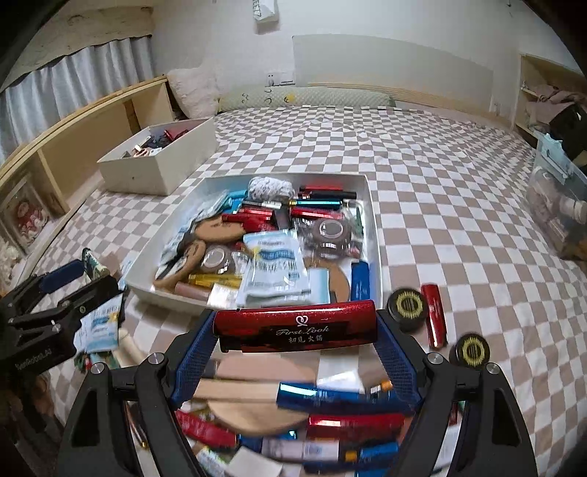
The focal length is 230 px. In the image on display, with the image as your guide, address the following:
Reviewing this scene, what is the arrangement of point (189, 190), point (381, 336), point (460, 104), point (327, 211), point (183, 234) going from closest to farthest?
point (381, 336)
point (183, 234)
point (327, 211)
point (189, 190)
point (460, 104)

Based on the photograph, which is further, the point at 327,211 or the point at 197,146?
the point at 197,146

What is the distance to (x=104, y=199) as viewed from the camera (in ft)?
1.603

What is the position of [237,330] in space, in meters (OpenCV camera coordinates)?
(-0.026, 0.036, 0.098)

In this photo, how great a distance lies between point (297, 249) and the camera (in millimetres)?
272

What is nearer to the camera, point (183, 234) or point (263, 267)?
point (263, 267)

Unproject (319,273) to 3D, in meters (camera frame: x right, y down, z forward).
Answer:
(0.027, 0.024, 0.253)

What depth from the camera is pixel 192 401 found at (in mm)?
175

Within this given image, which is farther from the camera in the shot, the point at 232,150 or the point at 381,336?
the point at 232,150

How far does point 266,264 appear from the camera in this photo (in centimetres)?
25.0

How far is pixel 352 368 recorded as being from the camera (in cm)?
19.8

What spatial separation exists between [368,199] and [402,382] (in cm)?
29.1

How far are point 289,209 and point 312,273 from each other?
0.136 m

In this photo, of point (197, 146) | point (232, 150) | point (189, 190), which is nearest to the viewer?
point (189, 190)

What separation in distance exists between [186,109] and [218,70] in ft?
1.221

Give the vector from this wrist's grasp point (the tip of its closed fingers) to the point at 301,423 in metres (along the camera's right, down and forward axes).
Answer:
(0.004, 0.107, 0.022)

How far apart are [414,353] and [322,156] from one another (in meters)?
0.528

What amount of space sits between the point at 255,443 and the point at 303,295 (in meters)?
0.154

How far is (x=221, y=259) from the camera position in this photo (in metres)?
0.276

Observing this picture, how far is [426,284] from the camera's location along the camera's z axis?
239mm

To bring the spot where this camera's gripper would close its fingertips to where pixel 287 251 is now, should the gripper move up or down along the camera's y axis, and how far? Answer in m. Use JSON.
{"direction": "up", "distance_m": 0.038}

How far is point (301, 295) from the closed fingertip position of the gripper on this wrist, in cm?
9.6

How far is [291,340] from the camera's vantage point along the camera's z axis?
0.321ft

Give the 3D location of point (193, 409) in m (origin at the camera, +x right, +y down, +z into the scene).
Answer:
(-0.100, 0.154, 0.167)

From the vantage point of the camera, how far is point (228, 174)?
51.6 cm

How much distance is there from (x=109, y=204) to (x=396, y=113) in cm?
114.1

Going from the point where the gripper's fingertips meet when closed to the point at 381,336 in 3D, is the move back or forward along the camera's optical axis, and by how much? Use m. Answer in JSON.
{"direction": "back", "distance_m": 0.037}
